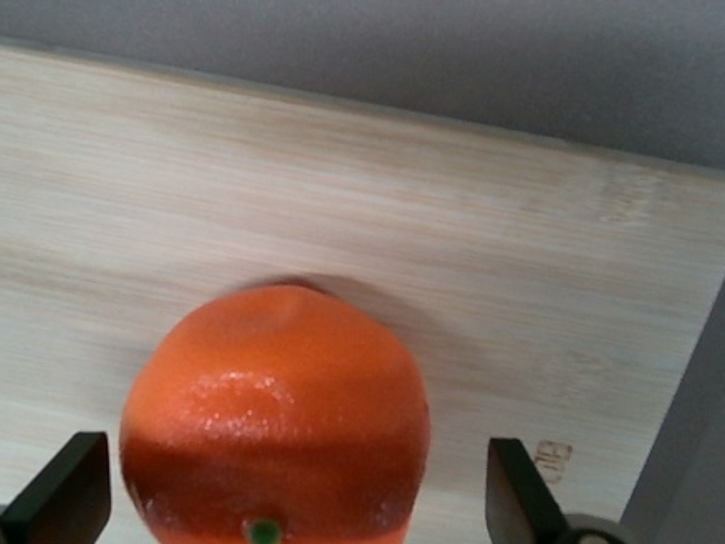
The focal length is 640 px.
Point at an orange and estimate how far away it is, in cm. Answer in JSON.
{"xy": [278, 443], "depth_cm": 13.2}
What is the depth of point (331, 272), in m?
0.175
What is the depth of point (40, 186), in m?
0.173
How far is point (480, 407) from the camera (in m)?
0.187
